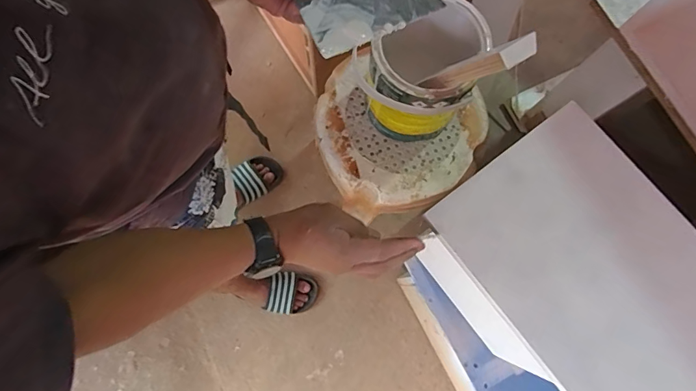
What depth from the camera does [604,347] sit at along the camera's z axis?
1.334 feet

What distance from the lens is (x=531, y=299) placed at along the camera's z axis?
419 mm

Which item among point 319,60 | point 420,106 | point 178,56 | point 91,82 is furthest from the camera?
point 319,60

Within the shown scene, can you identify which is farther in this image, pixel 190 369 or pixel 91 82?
pixel 190 369

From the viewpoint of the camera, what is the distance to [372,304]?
1.123 meters

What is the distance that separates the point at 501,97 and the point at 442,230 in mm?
927

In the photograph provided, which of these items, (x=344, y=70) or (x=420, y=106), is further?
(x=344, y=70)

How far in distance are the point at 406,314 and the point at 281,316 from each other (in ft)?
1.128

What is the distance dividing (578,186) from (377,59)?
290 mm

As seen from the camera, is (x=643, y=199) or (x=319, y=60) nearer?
(x=643, y=199)

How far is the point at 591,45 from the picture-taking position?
1200mm

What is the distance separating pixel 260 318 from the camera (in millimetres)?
1185

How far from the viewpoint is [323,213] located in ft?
1.404

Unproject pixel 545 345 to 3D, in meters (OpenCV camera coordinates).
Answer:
(0.190, 0.143, 0.407)

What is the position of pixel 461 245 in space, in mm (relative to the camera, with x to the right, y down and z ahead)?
(115, 50, 423)

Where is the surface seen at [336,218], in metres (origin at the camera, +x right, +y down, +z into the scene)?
(-0.012, 0.023, 0.430)

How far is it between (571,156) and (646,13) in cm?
44.0

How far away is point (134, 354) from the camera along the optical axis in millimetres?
1198

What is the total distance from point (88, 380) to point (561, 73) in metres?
1.604

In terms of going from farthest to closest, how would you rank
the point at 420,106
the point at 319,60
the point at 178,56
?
the point at 319,60 > the point at 420,106 > the point at 178,56

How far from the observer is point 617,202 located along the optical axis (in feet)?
1.397

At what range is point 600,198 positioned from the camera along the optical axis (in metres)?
0.429

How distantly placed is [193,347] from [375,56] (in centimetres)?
102.6
